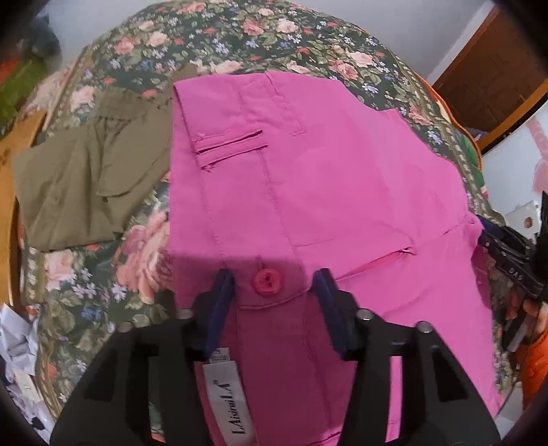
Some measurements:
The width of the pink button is 1.6 centimetres.
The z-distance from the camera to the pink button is 11.1 centimetres.
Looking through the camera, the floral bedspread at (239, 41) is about 28.6 centimetres away.
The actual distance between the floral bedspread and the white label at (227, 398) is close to 48.4 centimetres.
